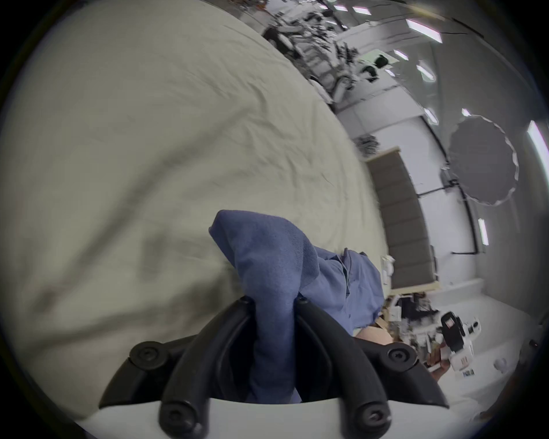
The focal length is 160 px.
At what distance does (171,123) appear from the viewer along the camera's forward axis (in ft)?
0.347

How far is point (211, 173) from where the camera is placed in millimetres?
130

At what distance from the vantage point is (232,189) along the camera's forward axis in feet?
0.470

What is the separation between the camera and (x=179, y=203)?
0.344 feet

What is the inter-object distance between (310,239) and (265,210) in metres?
0.087

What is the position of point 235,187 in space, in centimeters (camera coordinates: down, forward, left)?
(-3.0, 14.7, 3.6)

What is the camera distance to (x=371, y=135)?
2310 mm

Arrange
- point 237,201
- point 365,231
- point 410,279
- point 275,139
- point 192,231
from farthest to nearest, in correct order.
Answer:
point 410,279 → point 365,231 → point 275,139 → point 237,201 → point 192,231

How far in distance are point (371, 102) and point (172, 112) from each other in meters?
3.828

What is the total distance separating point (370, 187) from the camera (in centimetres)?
103.5

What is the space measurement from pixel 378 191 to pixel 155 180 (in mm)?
1474

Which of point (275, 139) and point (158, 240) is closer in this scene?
point (158, 240)

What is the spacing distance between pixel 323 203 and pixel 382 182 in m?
1.264

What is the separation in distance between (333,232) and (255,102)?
25.5cm

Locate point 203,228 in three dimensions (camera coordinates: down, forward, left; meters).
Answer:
(0.007, 0.112, 0.051)

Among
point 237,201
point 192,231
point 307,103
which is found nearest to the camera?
point 192,231

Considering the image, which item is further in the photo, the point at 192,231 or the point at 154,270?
the point at 192,231

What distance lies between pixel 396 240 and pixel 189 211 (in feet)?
4.372

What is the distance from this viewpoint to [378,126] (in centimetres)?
222.1

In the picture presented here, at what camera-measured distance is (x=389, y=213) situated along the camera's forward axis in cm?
109.0

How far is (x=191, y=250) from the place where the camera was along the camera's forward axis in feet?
0.345

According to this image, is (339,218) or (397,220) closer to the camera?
(339,218)

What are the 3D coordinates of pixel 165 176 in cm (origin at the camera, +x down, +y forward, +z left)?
(-3.1, 10.0, 7.9)
